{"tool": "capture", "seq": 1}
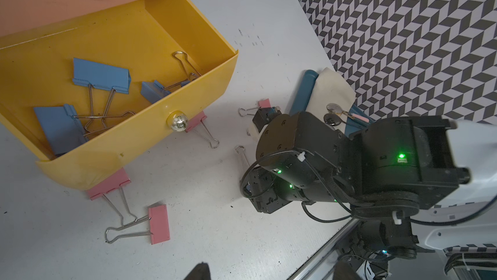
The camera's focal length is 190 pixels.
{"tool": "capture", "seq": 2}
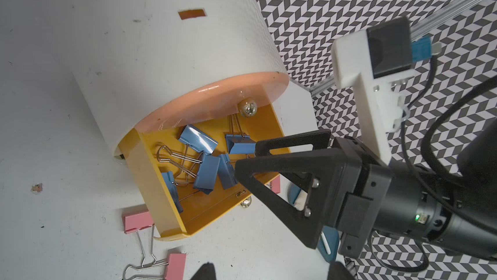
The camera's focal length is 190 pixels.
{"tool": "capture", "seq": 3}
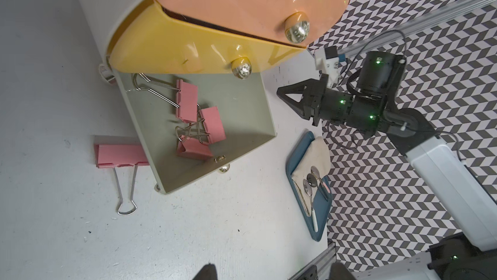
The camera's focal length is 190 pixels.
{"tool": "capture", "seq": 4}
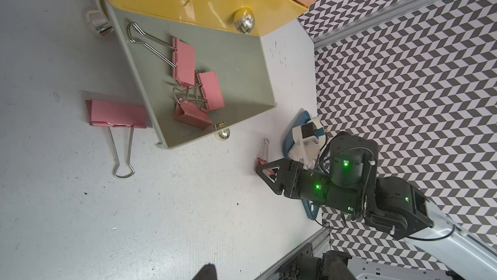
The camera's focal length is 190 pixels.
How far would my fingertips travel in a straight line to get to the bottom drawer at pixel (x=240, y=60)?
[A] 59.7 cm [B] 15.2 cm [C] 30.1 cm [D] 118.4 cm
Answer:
C
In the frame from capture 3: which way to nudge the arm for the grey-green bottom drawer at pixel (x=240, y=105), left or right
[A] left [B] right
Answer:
A
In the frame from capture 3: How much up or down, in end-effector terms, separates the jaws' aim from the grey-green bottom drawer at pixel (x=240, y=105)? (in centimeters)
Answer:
0.8 cm up
